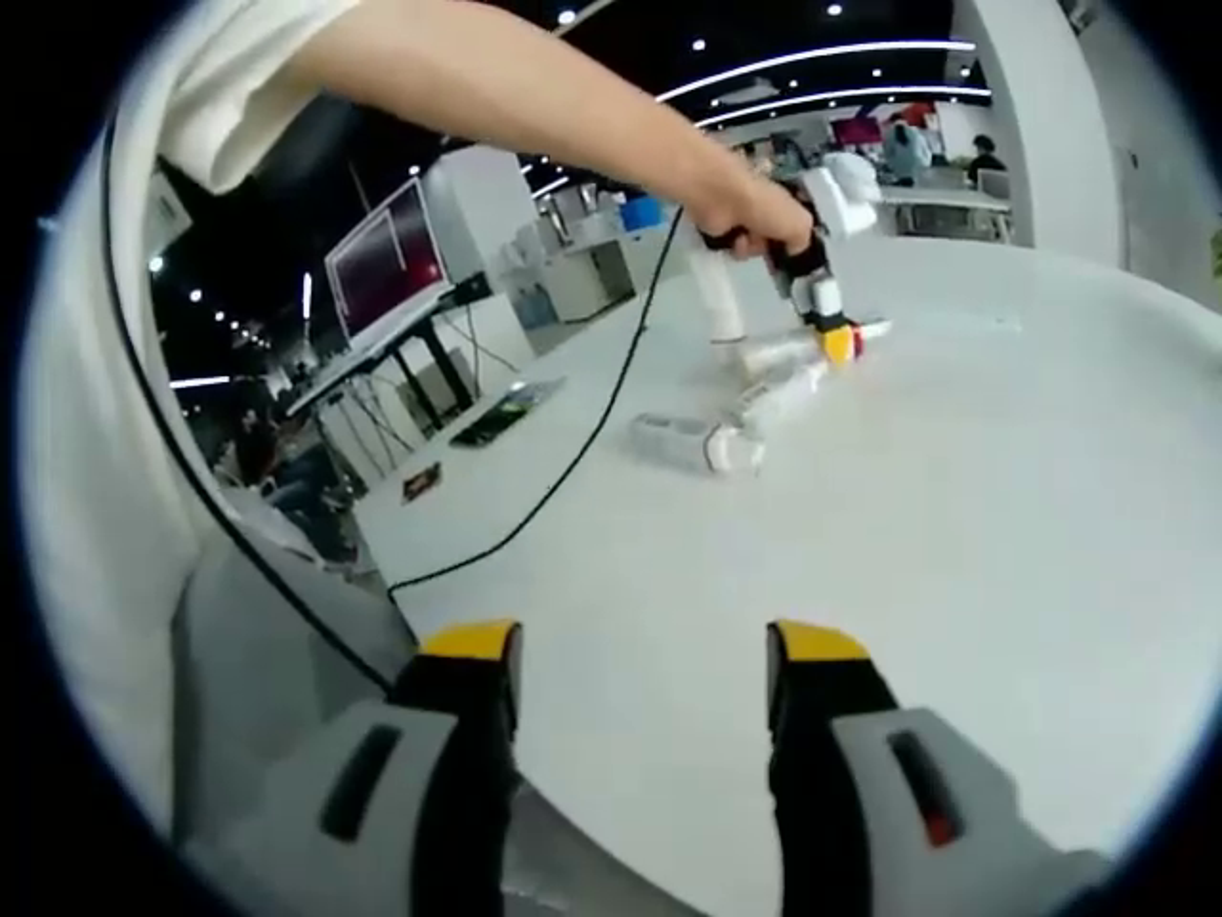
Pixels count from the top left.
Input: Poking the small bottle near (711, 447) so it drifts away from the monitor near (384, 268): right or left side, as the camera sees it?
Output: left
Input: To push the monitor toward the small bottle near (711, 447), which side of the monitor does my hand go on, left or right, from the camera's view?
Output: left
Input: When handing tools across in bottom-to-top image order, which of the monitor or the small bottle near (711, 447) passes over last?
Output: the monitor
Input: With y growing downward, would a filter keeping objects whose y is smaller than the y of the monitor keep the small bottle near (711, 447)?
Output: no
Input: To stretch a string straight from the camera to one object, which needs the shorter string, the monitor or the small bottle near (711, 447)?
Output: the small bottle
